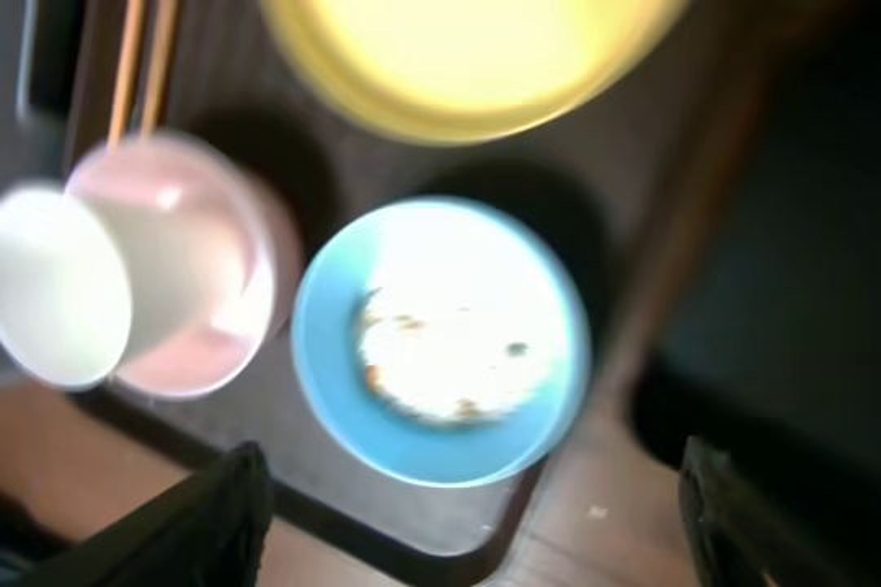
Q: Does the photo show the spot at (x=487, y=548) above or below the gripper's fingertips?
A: below
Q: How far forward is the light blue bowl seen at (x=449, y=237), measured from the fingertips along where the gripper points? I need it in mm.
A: 154
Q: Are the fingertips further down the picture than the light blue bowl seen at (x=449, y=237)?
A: yes
